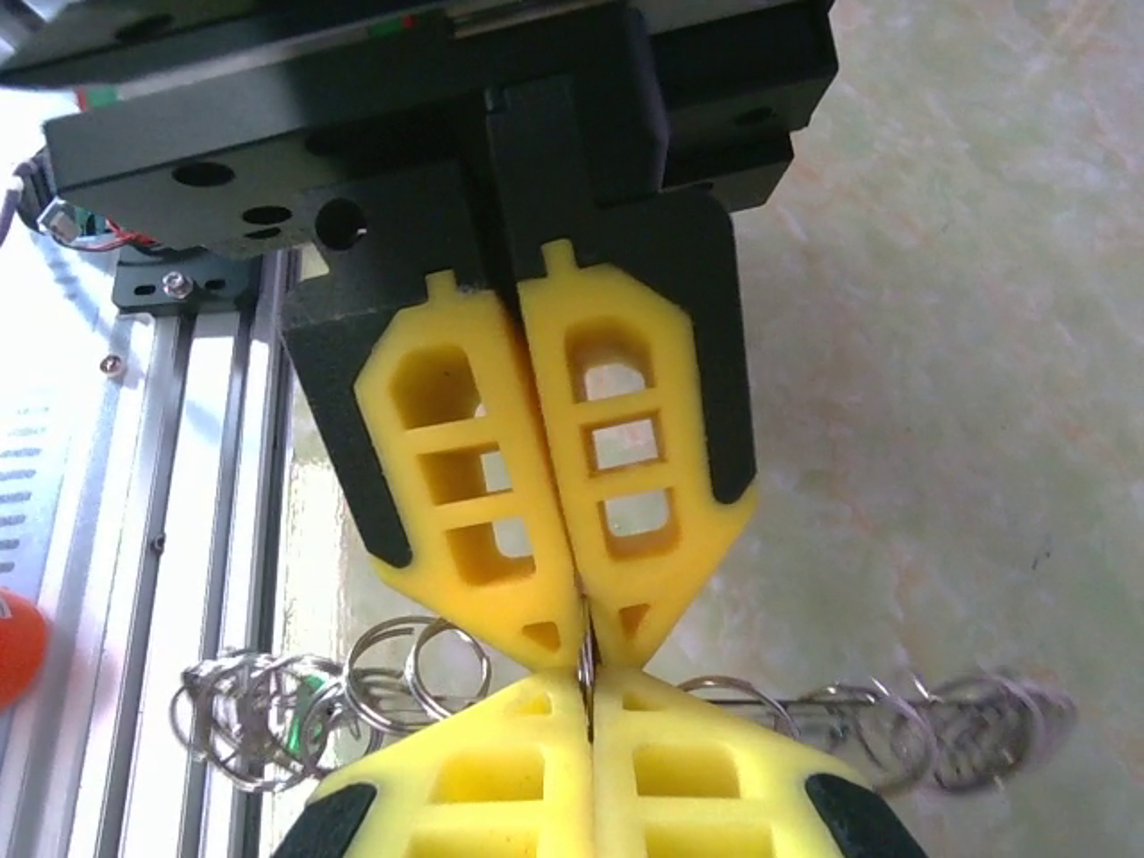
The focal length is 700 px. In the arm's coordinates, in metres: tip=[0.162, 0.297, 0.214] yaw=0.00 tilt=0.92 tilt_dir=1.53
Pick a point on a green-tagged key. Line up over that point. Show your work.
Green-tagged key: at (304, 724)
Where the gripper would land: (568, 765)
Error right in the picture: about -0.101 m
Error up in the picture: about 0.015 m
Picture right, in the arm's axes = (cos(yaw), sin(yaw)) = (cos(0.00), sin(0.00)) = (1.000, 0.000)
Picture up, in the arm's axes = (-sin(yaw), cos(yaw)) = (0.000, 1.000)
Move = error right * picture right + error up * picture up = -0.101 * (1.000, 0.000) + 0.015 * (0.000, 1.000) = (-0.101, 0.015) m
New position = tip + move = (0.162, 0.297) + (-0.101, 0.015) = (0.061, 0.312) m
Distance to move = sqrt((-0.101)^2 + 0.015^2) = 0.102 m
Lined up to begin with (within 0.02 m)? 0.102 >= 0.02, so no
